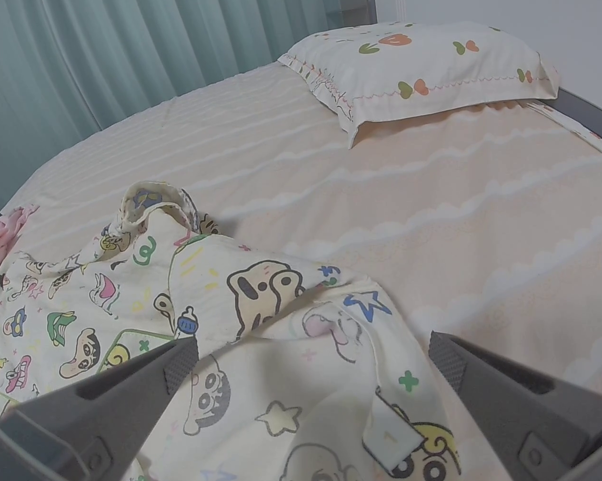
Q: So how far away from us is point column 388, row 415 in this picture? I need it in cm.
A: roughly 8.4 centimeters
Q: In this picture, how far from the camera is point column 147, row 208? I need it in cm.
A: roughly 16.1 centimeters
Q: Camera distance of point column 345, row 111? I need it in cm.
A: roughly 28.2 centimeters
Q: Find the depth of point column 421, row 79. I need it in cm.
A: roughly 25.5 centimeters
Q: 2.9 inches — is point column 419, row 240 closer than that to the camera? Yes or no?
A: no
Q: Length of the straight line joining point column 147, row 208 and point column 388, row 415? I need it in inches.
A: roughly 7.4 inches
